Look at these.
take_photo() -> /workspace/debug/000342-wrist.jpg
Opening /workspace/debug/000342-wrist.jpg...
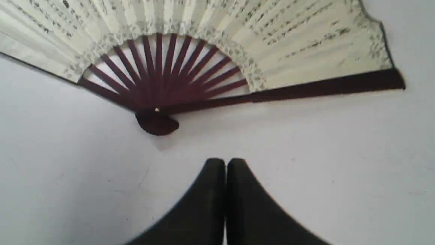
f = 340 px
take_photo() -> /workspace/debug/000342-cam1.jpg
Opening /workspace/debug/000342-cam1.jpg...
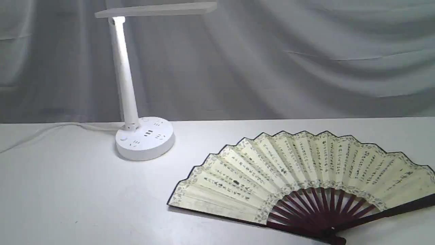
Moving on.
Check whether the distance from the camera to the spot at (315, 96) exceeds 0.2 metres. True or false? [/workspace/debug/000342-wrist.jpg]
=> True
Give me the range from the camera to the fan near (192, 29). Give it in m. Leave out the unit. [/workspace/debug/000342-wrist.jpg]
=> 0.446
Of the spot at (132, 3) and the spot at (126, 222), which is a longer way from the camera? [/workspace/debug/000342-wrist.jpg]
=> spot at (132, 3)
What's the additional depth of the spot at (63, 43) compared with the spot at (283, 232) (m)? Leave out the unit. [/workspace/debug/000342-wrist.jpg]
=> 0.372
